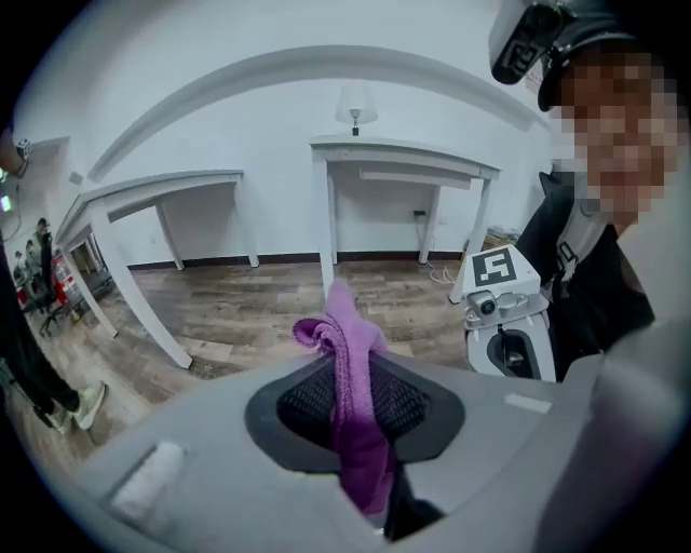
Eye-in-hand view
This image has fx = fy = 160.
The spot at pixel column 302, row 264 nearer to the lens than the spot at pixel column 419, row 159?

nope

How far back from the lens is the spot at pixel column 369, row 253? Measure in cm. Digits only.

126.4

Is the distance from the camera to the spot at pixel column 452, row 186 smaller than the distance from the camera to the spot at pixel column 319, row 298?

yep

What's the depth to the spot at pixel column 204, row 356? Measure in cm. Digits only.

54.9

Give me the depth of the spot at pixel column 293, row 157. Measure in cm. Digits only.

89.6

